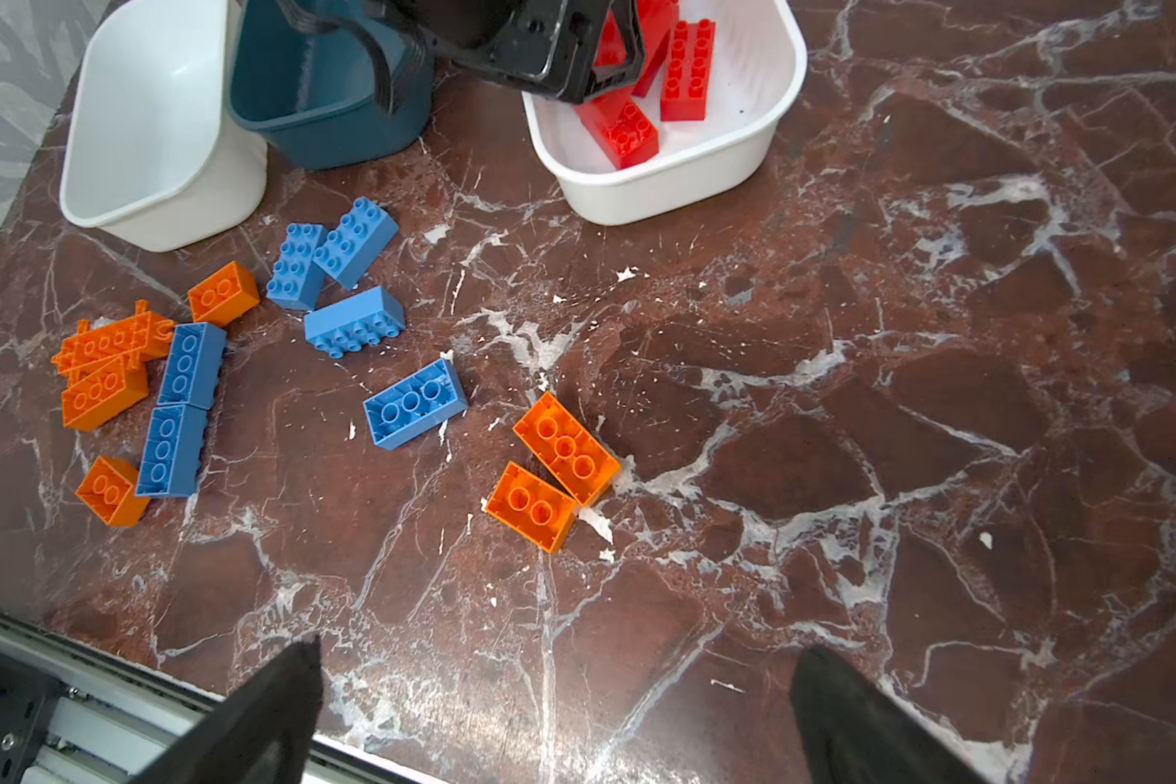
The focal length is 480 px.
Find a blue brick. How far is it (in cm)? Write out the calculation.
Position in the image: (422, 401)
Opposite edges: (370, 428), (458, 381)
Apparent span = sqrt((458 - 370)^2 + (428 - 381)^2) = 100 px
Real span ≈ 7.0 cm
Distance = focal length * real span / apparent span = 480 * 7.0 / 100 = 33.6 cm
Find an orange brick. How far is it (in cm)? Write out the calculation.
Position in the image: (584, 466)
Opposite edges: (528, 411), (605, 488)
Apparent span = sqrt((605 - 528)^2 + (488 - 411)^2) = 109 px
Real span ≈ 6.5 cm
Distance = focal length * real span / apparent span = 480 * 6.5 / 109 = 28.6 cm
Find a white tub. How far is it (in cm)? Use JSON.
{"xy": [156, 77], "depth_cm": 50.8}
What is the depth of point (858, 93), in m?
0.33
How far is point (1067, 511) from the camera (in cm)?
24.2
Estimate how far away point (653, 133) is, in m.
0.34
